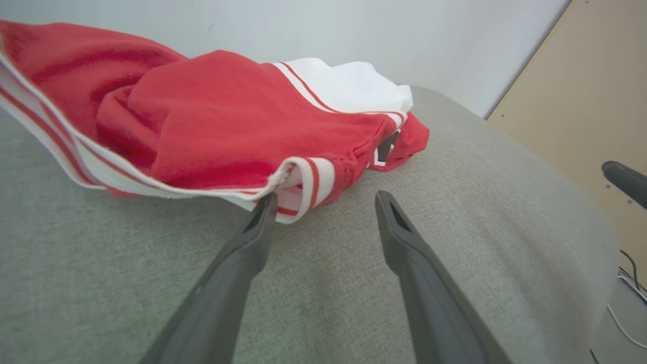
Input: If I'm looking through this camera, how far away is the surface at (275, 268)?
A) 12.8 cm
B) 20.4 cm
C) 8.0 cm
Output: A)
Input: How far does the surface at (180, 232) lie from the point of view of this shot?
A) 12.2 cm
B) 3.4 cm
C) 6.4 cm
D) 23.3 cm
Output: A)
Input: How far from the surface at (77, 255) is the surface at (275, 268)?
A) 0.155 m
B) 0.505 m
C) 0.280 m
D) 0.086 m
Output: D)
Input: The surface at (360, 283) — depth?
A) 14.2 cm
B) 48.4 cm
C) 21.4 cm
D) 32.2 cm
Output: A)
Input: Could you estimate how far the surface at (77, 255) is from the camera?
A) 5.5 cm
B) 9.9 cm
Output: B)
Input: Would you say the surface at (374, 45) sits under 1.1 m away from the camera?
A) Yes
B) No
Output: A)
